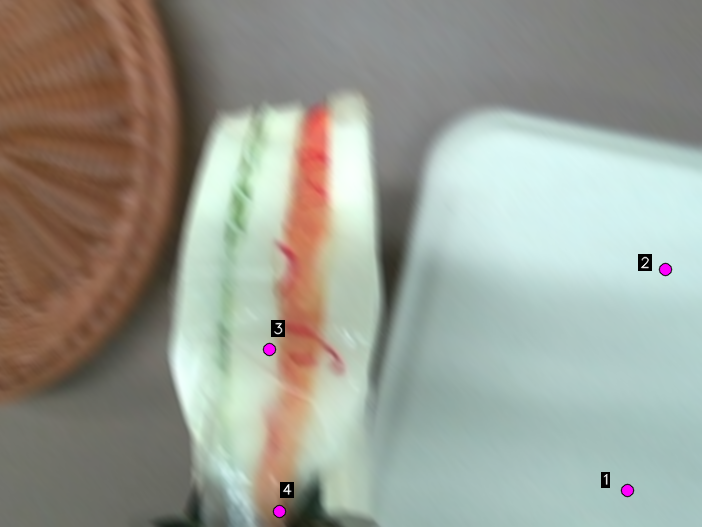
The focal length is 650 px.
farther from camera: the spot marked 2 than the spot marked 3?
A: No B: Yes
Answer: B
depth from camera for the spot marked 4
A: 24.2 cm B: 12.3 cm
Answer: B
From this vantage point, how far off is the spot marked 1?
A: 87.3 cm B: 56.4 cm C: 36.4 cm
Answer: C
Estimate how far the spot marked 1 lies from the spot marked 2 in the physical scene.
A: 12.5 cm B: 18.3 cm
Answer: A
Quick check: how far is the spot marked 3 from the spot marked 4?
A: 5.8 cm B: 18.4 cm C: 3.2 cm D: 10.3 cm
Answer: C
